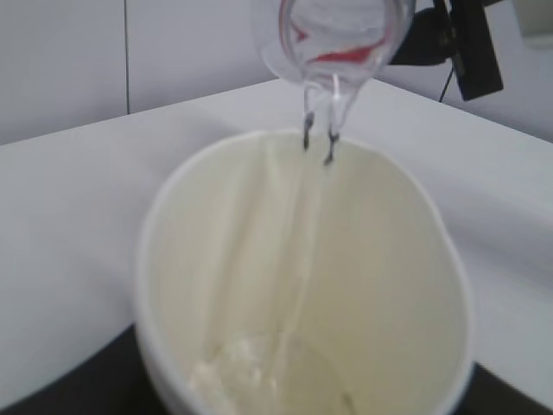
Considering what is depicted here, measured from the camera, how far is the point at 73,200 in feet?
0.914

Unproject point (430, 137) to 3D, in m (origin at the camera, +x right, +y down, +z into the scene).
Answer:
(0.181, -0.065, 0.501)

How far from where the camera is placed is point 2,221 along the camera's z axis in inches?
9.81

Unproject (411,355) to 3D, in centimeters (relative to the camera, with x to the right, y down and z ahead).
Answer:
(2.8, 3.3, 8.8)

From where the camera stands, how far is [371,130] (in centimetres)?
48.9

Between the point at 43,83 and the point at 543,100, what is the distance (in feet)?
1.923

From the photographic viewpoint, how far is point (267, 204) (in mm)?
122

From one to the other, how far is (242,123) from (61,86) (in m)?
0.166

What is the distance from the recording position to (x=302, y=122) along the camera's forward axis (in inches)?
18.58

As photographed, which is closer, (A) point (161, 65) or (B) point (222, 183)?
(B) point (222, 183)

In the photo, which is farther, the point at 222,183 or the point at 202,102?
the point at 202,102

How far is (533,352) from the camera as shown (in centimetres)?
22.9

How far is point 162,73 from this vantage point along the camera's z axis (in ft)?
1.448

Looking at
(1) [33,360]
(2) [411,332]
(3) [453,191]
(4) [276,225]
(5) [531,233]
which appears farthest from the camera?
(3) [453,191]

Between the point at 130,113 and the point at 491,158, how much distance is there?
0.390 m

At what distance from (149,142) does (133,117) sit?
56 mm

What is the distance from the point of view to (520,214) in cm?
36.8
